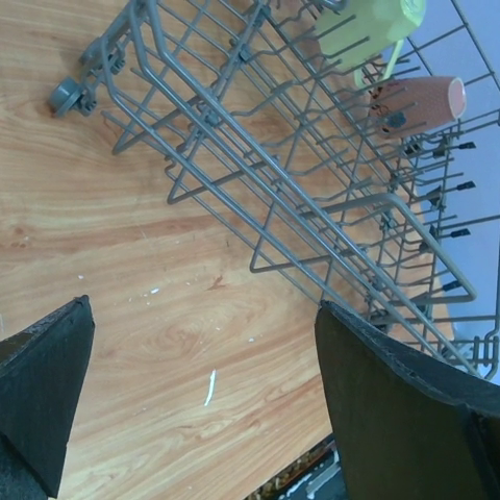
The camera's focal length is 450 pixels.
Moving the pink mug away from the photo's centre by pushing: which side is the pusher on, left or right? Answer: left
A vertical line starts at the photo's centre and slides sideways. To cross the pink mug before reaching a side edge, which way should it slide, right or left? Answer: right
